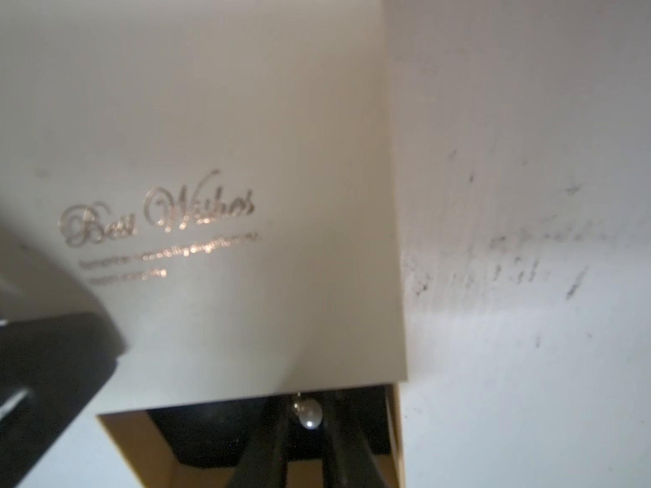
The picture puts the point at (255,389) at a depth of 0.071m.
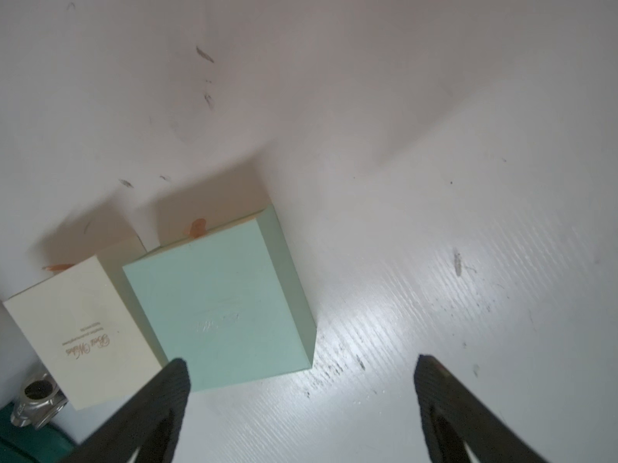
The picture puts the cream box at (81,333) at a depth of 0.162m.
